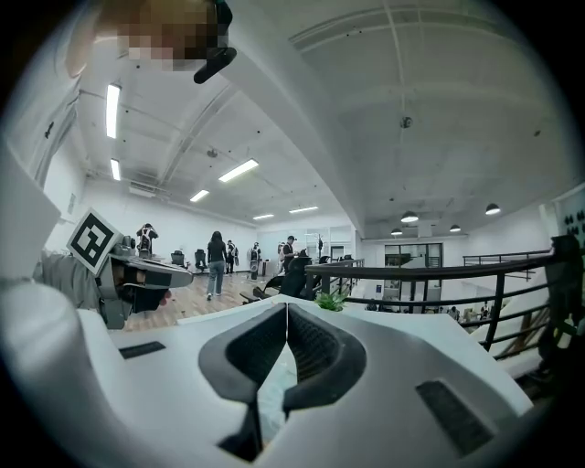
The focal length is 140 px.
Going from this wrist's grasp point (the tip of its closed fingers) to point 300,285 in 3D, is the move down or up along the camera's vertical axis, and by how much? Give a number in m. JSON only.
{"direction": "down", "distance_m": 0.509}

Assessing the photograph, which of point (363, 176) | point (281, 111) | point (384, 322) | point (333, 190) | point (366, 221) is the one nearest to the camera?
point (384, 322)

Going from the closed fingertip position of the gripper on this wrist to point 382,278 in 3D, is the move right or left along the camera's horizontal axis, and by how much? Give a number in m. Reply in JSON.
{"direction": "right", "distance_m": 0.659}

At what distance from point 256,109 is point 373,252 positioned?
7.489 m

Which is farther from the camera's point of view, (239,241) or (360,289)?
(239,241)

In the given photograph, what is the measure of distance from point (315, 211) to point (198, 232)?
5177mm

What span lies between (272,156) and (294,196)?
2.631 meters

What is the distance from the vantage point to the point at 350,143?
264.5 centimetres

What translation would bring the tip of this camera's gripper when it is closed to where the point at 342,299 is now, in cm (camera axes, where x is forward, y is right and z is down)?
(50.2, 26.0, 25.5)

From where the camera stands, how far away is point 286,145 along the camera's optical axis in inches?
118.72

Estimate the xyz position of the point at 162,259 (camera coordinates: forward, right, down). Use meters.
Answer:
(3.804, -4.490, 0.829)

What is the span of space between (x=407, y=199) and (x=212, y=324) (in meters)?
6.721

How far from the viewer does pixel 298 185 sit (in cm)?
493.4

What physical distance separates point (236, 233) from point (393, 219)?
7581mm

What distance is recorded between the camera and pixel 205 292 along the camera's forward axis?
10.348ft

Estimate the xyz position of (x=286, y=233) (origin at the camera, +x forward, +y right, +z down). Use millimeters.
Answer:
(6282, -153, -92)

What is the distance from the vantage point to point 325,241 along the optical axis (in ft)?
18.956

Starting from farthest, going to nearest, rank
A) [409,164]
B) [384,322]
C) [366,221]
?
[366,221] > [409,164] > [384,322]

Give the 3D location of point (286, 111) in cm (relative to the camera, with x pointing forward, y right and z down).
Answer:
(85.9, -2.6, -96.9)

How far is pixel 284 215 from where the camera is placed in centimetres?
648.5

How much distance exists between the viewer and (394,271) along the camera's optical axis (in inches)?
31.03

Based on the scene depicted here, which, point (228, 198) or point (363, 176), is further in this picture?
point (228, 198)

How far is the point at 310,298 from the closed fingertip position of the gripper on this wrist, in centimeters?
113.5

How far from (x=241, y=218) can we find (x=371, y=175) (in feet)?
18.857

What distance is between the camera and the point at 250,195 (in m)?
5.733

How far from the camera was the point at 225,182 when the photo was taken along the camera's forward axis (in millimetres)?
4605

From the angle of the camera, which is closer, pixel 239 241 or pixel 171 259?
pixel 171 259
